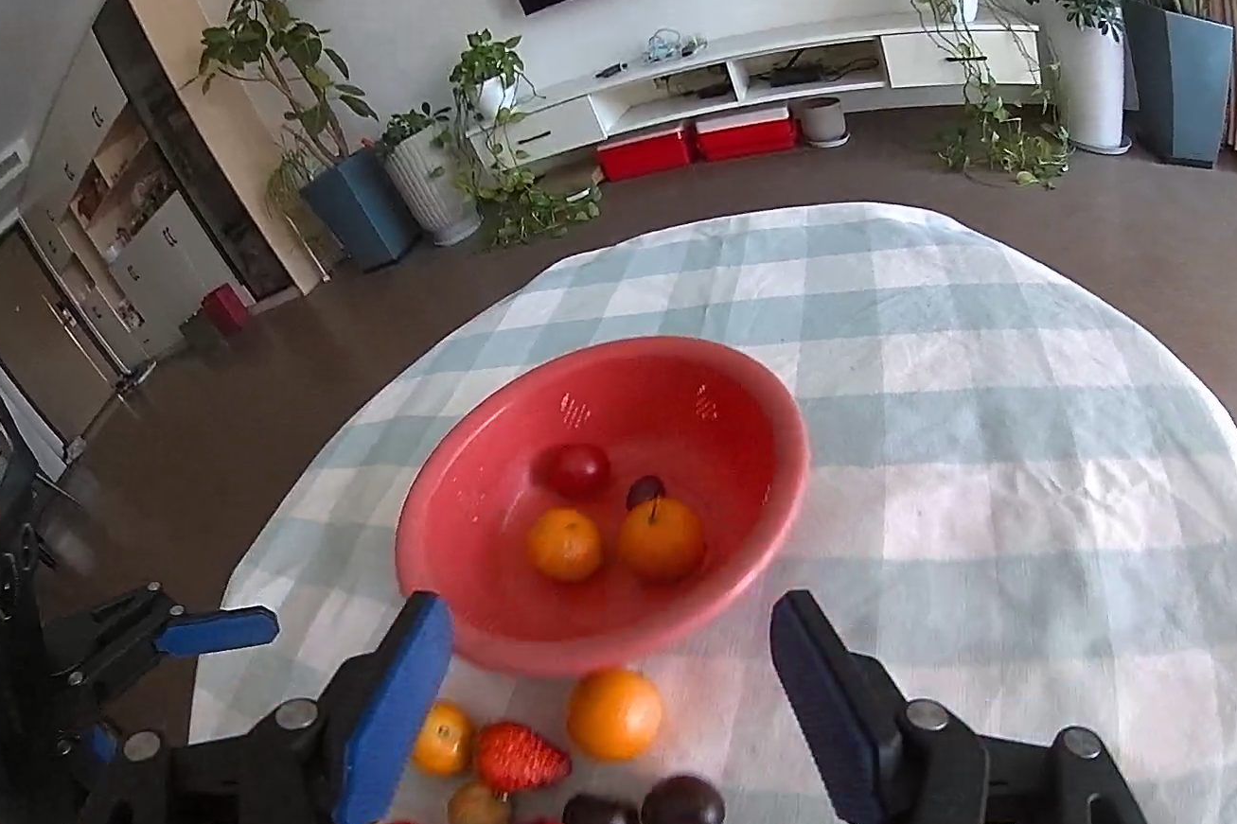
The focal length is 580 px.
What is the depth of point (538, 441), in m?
0.336
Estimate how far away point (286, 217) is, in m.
2.547
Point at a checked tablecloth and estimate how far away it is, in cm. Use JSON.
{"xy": [1033, 552], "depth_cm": 20.3}
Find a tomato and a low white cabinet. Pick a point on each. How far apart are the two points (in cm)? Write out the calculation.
Tomato: at (579, 468), depth ≈ 31.5 cm
Low white cabinet: at (797, 69), depth ≈ 160.2 cm
Difference across the image ≈ 147.5 cm
Depth difference = 160.2 - 31.5 = 128.7 cm
Straight-line distance = sqrt(difference across the image^2 + depth difference^2) = sqrt(147.5^2 + 128.7^2) = 195.8 cm
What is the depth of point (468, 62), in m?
1.735
